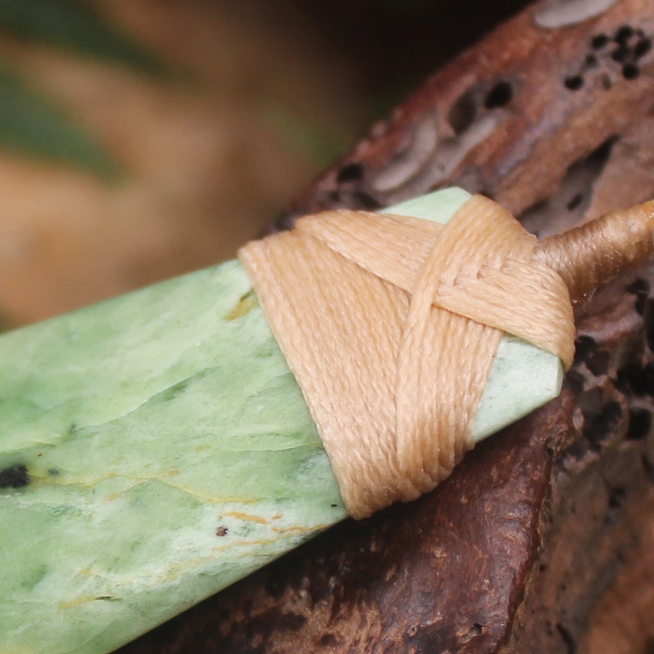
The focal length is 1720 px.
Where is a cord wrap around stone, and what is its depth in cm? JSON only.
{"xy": [404, 333], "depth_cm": 8.6}
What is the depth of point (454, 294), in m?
0.09
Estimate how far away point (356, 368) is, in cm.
8.6
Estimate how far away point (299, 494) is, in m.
0.09
